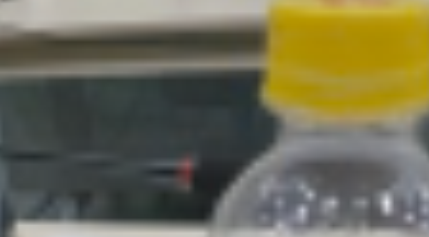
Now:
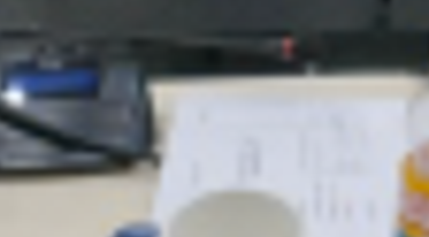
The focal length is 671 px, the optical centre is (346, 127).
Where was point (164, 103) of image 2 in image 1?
out of view
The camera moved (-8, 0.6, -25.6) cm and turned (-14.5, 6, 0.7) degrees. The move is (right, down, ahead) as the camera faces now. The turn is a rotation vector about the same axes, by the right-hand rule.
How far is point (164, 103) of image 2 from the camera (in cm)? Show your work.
Match in image 1: out of view, so can't triangulate
Depth ≈ 67.7 cm
